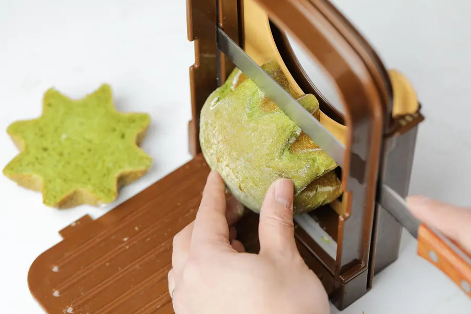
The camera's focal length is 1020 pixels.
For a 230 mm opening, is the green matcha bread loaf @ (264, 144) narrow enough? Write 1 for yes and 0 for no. 1
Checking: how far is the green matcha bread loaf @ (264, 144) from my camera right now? Somewhere near 689 mm.
